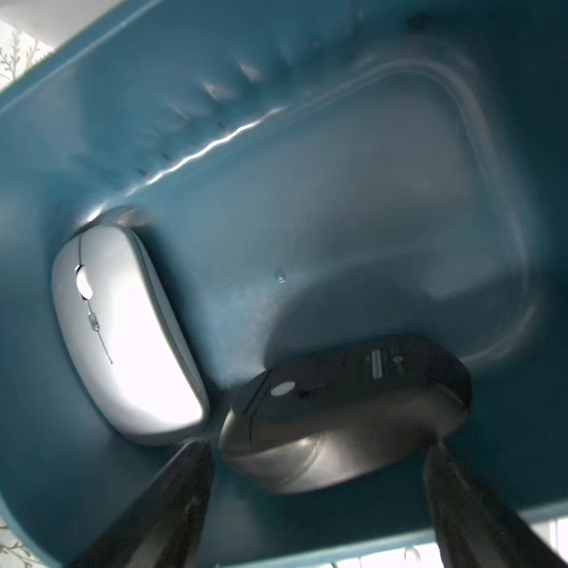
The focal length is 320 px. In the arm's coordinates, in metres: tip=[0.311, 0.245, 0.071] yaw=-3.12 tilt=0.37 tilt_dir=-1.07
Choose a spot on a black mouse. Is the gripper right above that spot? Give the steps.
Black mouse: pixel (299, 452)
Where the gripper would land: (331, 435)
Gap right in the image ≈ -0.011 m
Gap up in the image ≈ -0.007 m
Image right, in the arm's axes = (cos(yaw), sin(yaw)) = (cos(-3.12), sin(-3.12)) = (-1.000, -0.022)
Image up, in the arm's axes = (-sin(yaw), cos(yaw)) = (0.022, -1.000)
Move = gap right × image right + gap up × image up = -0.011 × (-1.000, -0.022) + (-0.007) × (0.022, -1.000) = (0.011, 0.007) m
New position = tip + move = (0.311, 0.245) + (0.011, 0.007) = (0.322, 0.252) m
Length of the move = √(0.011² + 0.007²) = 0.013 m
Lined up (within 0.02 m)? 0.013 < 0.02, so yes
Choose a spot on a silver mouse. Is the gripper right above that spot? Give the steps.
Silver mouse: pixel (132, 358)
Where the gripper would land: (331, 435)
Gap right in the image ≈ -0.098 m
Gap up in the image ≈ 0.009 m
Image right, in the arm's axes = (cos(yaw), sin(yaw)) = (cos(-3.12), sin(-3.12)) = (-1.000, -0.022)
Image up, in the arm's axes = (-sin(yaw), cos(yaw)) = (0.022, -1.000)
Move = gap right × image right + gap up × image up = -0.098 × (-1.000, -0.022) + 0.009 × (0.022, -1.000) = (0.098, -0.007) m
New position = tip + move = (0.311, 0.245) + (0.098, -0.007) = (0.409, 0.238) m
Length of the move = √(0.098² + (-0.007)²) = 0.098 m
Lined up (within 0.02 m)? 0.098 ≥ 0.02, so no
